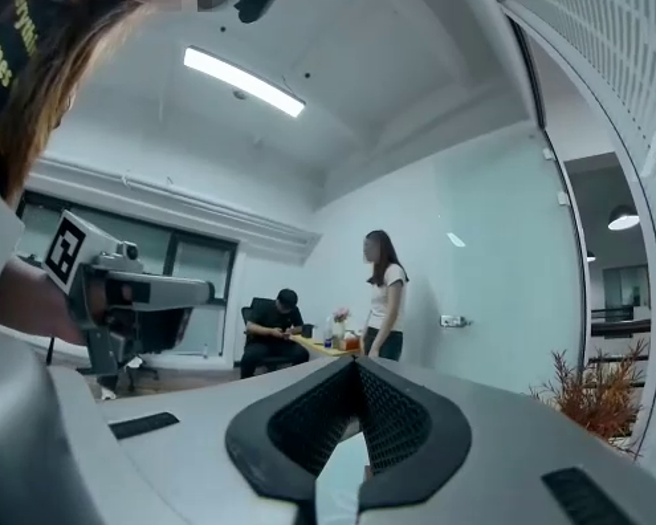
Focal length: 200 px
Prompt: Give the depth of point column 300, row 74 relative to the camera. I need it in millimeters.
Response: ~1730 millimeters

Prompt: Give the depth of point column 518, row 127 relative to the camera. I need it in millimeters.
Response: ~904 millimeters

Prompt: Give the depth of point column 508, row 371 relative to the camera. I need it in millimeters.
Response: ~838 millimeters

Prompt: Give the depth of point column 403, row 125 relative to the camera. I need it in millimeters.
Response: ~2064 millimeters

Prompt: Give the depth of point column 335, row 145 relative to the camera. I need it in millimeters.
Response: ~2753 millimeters

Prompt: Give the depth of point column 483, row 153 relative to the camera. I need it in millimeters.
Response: ~1154 millimeters

